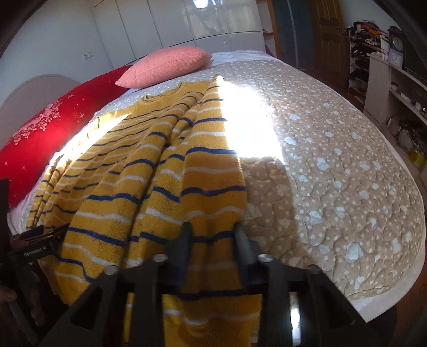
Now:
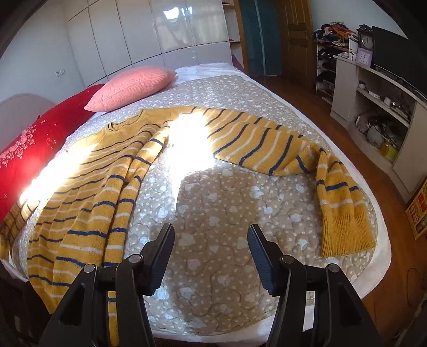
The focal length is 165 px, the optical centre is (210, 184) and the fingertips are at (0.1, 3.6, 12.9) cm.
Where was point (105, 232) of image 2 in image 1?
[137, 197]
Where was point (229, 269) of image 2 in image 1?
[302, 249]
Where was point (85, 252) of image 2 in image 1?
[107, 220]
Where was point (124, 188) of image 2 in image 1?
[167, 148]
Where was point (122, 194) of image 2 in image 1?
[164, 155]
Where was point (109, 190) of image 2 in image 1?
[147, 147]
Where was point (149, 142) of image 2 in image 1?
[196, 105]
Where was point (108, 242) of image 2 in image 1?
[140, 210]
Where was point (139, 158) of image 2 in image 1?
[185, 118]
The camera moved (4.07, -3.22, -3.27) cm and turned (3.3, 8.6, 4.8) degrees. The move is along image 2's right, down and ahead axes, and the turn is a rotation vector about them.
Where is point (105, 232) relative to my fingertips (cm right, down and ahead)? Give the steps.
Match in image 1: (137, 197)
Lens distortion: too large to triangulate
Depth by eye ≈ 16.5 cm
Right of the camera ≈ -12.8 cm
Down from the camera ≈ 5.9 cm
From the fingertips = (right, down, depth) - fingertips = (-12.8, 5.9, 16.5) - (0.1, 3.6, 12.9) = (-12.9, 2.3, 3.6) cm
Is that point where the fingertips would close? no
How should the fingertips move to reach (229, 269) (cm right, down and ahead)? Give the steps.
Match in image 1: (302, 249)
Lens distortion: too large to triangulate
Depth by eye ≈ 14.2 cm
Right of the camera ≈ 1.8 cm
Down from the camera ≈ 8.1 cm
From the fingertips = (right, down, depth) - fingertips = (1.8, 8.1, 14.2) - (0.1, 3.6, 12.9) = (1.7, 4.5, 1.3) cm
Is that point where the fingertips would close? no
